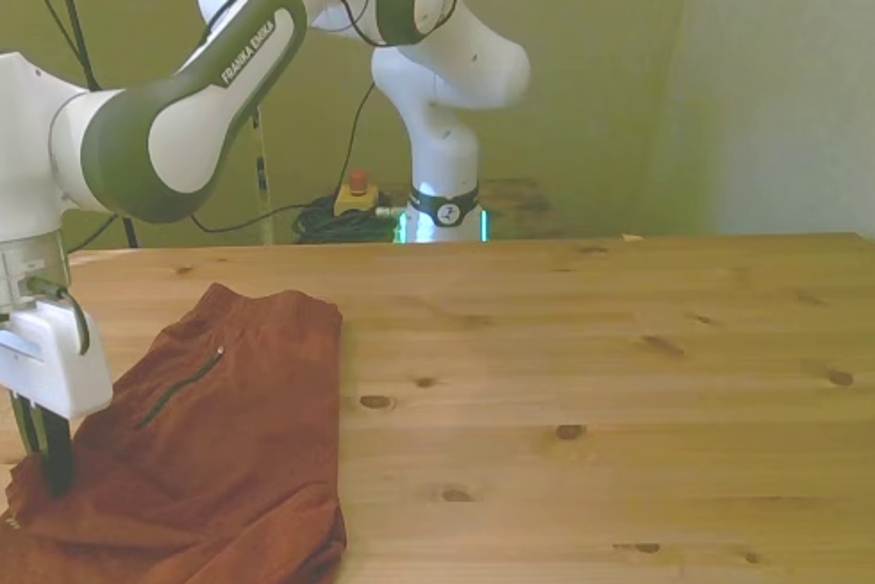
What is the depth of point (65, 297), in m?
0.477
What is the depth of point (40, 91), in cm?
51.6
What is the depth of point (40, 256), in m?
0.509
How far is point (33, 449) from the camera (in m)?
0.581
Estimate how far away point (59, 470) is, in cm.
57.1
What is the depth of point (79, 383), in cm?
48.6
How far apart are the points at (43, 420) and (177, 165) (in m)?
0.231
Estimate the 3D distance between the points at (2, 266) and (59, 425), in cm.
14.1
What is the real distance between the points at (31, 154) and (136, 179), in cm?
8.6
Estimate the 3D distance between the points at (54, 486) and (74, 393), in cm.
13.5
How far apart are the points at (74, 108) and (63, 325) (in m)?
0.169
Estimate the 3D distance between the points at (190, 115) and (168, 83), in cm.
2.7
